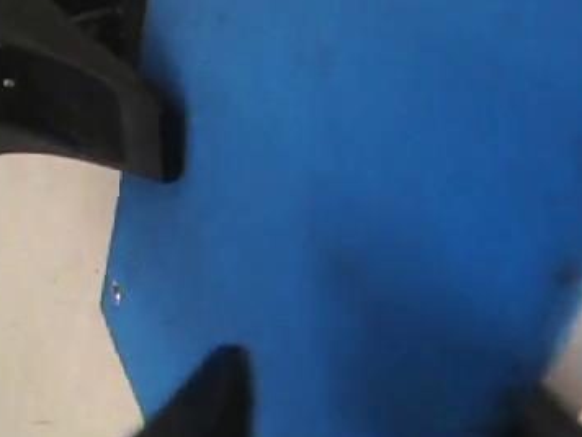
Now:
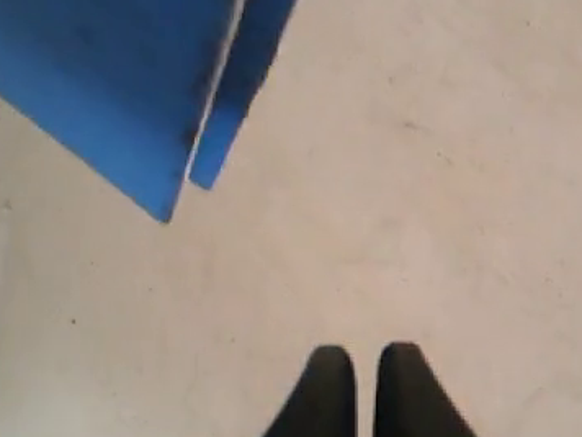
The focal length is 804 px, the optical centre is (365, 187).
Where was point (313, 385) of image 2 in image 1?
on the gripper
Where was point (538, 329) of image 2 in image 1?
out of view
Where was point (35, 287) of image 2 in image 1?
out of view
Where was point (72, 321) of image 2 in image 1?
out of view
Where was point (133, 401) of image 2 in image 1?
out of view
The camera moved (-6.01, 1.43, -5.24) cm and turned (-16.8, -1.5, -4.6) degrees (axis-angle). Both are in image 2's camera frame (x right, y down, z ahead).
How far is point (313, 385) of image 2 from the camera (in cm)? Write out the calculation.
Match in image 1: it moves with the camera, so can't triangulate
Depth: about 10.2 cm
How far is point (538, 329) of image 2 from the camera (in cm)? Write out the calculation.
Match in image 1: out of view, so can't triangulate
Depth: about 26.2 cm
